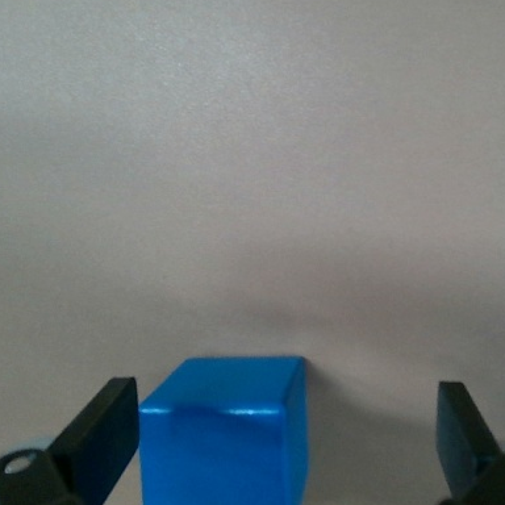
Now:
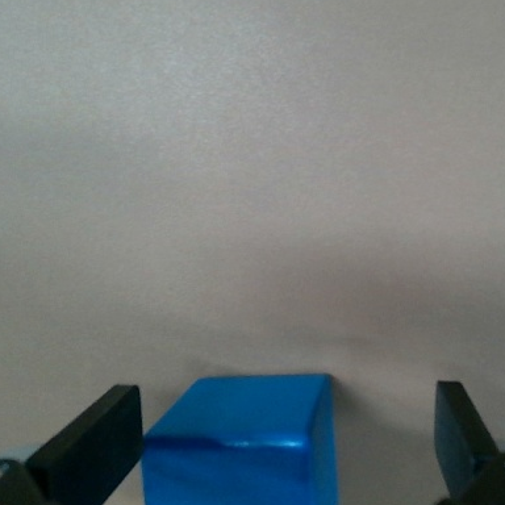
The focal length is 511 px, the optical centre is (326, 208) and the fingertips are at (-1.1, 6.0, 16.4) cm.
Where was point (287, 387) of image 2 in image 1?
[265, 367]
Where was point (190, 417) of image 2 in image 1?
[178, 390]
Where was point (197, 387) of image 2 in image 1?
[185, 365]
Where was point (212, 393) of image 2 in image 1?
[198, 371]
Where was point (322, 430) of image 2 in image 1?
[296, 404]
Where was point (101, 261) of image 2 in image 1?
[103, 251]
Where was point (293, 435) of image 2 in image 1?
[269, 406]
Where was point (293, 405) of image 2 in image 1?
[270, 382]
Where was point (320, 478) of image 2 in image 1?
[292, 443]
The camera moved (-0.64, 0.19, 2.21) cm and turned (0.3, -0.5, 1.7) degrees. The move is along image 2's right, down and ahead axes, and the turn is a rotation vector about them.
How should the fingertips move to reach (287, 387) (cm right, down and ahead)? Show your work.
In image 1: (265, 367)
Lens distortion: small
Corrected for the turn = (265, 367) rotated by (-0.3, 0.5, -1.7) degrees = (274, 371)
Disparity in y = 371 - 387 = -16 px
Pixels from centre = 371 - 208 = 163 px
Depth = (focal length * move down - pixels from centre * move ahead) / disparity = (511 * 0.19 - 163 * 2.21) / (-16) = (97.09 - 360.23) / (-16) = -263.14 / (-16) = 16.4 cm
Right of the camera = (x - centre x) * depth / focal length = (287 - 326) * 16.4 / 511 = -1.3 cm
Down from the camera = (y - centre y) * depth / focal length = (387 - 208) * 16.4 / 511 = 5.7 cm
From the fingertips = (right, down, depth) - fingertips = (-1.3, 5.7, 16.4) - (-1.1, 6.0, 16.4) = (-0.2, -0.3, 0.0) cm
Between the fingers? yes
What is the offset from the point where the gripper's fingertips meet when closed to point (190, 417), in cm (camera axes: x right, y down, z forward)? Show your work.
In image 1: (178, 390)
Lens distortion: small
Corrected for the turn = (178, 390) rotated by (-0.3, 0.5, -1.7) degrees = (188, 397)
Disparity in y = 397 - 417 = -20 px
Pixels from centre = 397 - 208 = 189 px
Depth = (focal length * move down - pixels from centre * move ahead) / disparity = (511 * 0.19 - 189 * 2.21) / (-20) = (97.09 - 417.69) / (-20) = -320.6 / (-20) = 16.0 cm
Right of the camera = (x - centre x) * depth / focal length = (190 - 326) * 16.0 / 511 = -4.3 cm
Down from the camera = (y - centre y) * depth / focal length = (417 - 208) * 16.0 / 511 = 6.5 cm
From the fingertips = (right, down, depth) - fingertips = (-4.3, 6.5, 16.0) - (-1.1, 6.0, 16.4) = (-3.2, 0.5, -0.4) cm
Between the fingers? maybe
